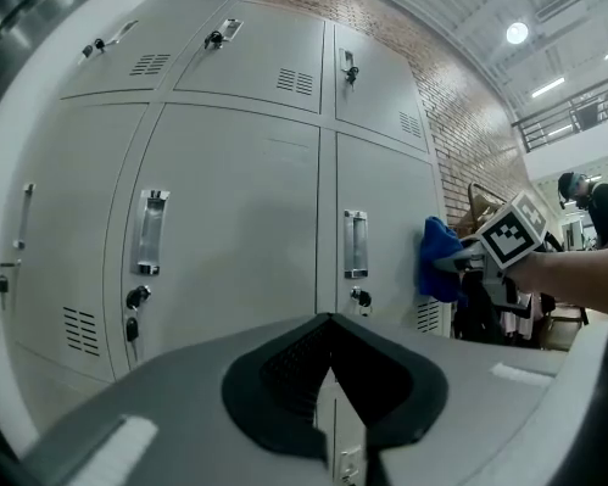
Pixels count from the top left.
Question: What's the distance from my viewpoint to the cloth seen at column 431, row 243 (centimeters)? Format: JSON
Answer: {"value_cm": 28}

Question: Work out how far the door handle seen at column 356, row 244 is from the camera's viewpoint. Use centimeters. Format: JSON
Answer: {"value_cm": 28}

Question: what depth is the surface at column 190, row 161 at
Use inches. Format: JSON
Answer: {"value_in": 9}

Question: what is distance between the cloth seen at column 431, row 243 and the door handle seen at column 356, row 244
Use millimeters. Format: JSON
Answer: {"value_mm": 146}

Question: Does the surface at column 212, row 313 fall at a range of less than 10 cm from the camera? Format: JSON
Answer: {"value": false}

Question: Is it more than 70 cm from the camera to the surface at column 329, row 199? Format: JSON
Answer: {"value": false}

